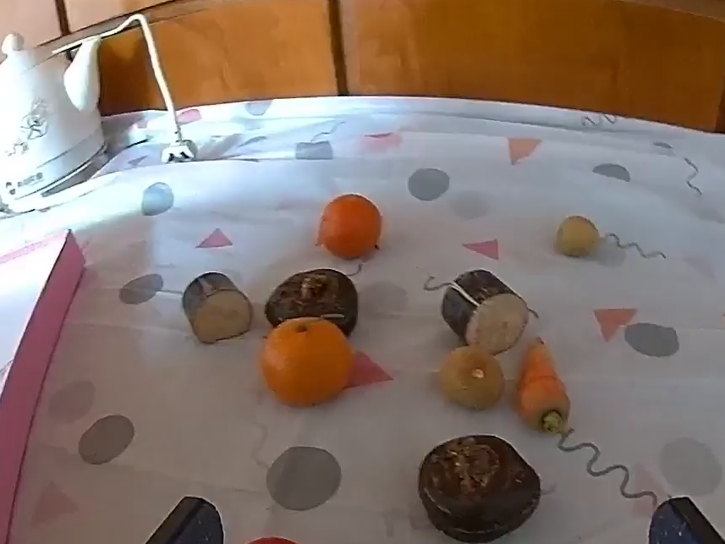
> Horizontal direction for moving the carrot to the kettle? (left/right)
left
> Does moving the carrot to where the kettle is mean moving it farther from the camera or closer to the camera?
farther
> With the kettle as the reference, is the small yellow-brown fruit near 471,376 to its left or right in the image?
right
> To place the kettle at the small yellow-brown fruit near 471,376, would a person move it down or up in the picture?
down
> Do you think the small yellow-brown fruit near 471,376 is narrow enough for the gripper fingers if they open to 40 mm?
yes
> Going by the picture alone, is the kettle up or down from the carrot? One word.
up
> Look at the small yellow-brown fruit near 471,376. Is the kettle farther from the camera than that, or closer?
farther
